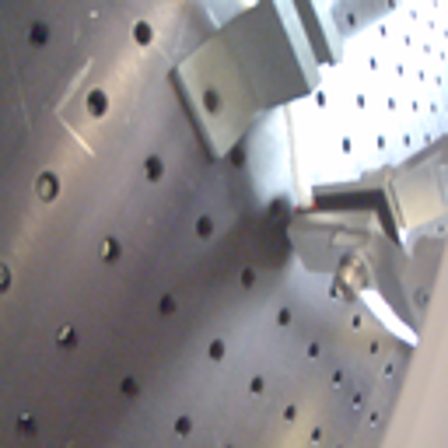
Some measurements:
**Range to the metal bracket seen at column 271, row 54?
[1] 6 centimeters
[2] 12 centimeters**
2

